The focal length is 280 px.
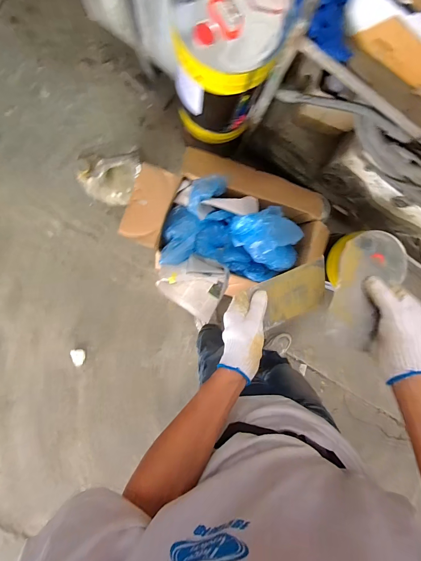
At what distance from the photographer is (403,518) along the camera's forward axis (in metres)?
0.283

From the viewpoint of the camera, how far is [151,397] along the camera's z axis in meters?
1.370

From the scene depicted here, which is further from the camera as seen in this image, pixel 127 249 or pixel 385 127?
pixel 127 249

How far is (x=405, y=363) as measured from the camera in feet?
1.166

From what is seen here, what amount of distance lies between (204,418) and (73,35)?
1697mm

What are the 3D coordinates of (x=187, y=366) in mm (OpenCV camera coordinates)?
(-113, 423, 1387)

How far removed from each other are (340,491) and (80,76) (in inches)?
60.08

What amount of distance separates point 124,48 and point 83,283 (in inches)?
41.33

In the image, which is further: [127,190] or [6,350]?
[6,350]

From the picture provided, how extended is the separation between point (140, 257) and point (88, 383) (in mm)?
650

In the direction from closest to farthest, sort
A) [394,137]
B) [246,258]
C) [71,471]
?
[394,137] < [246,258] < [71,471]

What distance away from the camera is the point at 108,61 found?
119.6cm

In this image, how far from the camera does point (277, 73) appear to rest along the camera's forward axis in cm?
73.7

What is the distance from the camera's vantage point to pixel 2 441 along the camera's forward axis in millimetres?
1303

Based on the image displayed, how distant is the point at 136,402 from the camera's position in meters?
1.366

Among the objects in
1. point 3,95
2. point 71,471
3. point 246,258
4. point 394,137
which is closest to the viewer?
point 394,137

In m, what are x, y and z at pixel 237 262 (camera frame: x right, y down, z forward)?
(0.097, -0.064, 1.032)

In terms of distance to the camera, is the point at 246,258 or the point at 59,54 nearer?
the point at 246,258

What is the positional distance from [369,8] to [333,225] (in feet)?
2.945

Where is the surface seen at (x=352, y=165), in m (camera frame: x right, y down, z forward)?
(0.496, -0.404, 0.990)

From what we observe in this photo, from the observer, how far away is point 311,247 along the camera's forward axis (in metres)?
1.039

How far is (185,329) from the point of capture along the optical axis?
4.534ft

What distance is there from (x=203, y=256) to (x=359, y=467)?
0.738 meters
